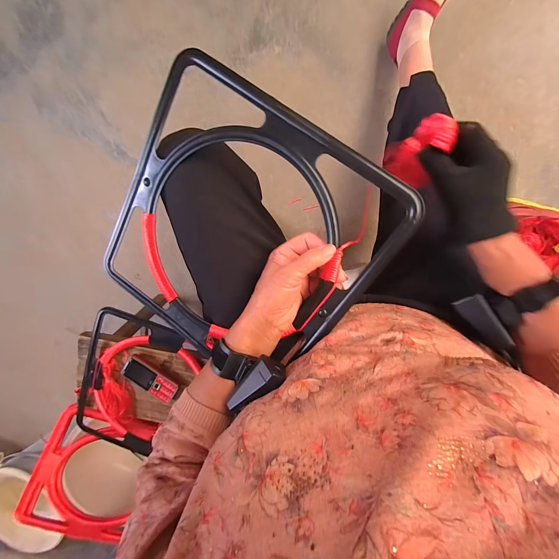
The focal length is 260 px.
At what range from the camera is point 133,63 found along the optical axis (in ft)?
2.642

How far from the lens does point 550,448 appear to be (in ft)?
0.547

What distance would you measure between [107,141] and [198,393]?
0.925 m

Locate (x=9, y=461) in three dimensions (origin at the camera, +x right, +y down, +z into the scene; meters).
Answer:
(-0.890, 0.598, 0.871)

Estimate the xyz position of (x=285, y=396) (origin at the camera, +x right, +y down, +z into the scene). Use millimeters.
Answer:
(5, 109, 246)

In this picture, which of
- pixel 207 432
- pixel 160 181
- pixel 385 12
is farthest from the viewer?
pixel 385 12

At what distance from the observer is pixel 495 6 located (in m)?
0.679

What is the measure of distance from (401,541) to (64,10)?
4.432 feet

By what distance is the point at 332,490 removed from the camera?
0.174m

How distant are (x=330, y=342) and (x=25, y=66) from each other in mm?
1305

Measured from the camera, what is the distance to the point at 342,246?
301mm

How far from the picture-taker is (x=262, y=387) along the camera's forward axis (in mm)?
272

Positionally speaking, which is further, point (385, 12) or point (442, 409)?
point (385, 12)

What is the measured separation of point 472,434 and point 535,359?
196 mm

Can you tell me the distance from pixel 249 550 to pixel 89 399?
0.669m

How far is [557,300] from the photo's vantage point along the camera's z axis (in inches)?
10.76

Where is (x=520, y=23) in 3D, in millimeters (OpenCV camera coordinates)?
(608, -647, 669)

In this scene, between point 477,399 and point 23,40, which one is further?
point 23,40

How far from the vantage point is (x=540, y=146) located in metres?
0.721

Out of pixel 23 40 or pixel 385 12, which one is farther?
pixel 23 40

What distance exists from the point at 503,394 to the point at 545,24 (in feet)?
3.313

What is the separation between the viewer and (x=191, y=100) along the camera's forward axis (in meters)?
0.799

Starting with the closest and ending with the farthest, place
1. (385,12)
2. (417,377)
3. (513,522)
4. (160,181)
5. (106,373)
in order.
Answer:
(513,522) → (417,377) → (160,181) → (106,373) → (385,12)
